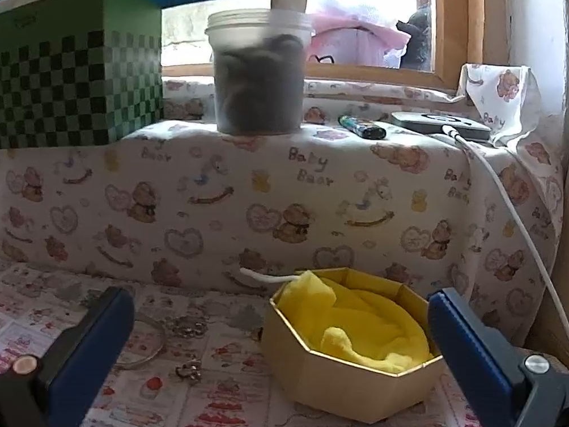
Prompt: Between the phone and the green checkered tissue box, which is at greater depth?
Response: The phone.

Prompt: Give me the width of the plastic tub, please. [cm]
Response: 7.5cm.

Prompt: How far from the camera would you say the plastic tub is, in cm?
Response: 25.7cm.

